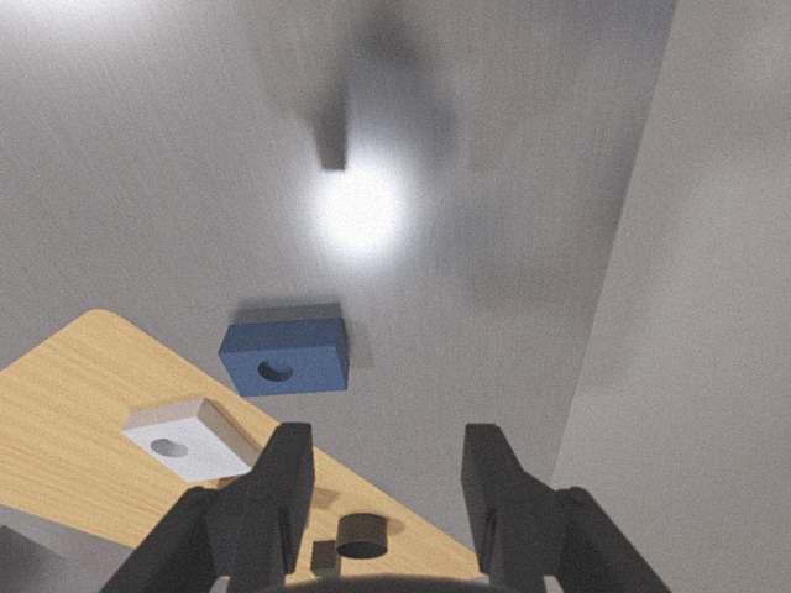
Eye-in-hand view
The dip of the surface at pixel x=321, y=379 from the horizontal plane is 0°.
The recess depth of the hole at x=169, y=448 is 0.4 inches.
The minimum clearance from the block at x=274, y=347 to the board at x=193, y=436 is 1.8 inches.
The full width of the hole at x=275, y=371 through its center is 0.7 inches.
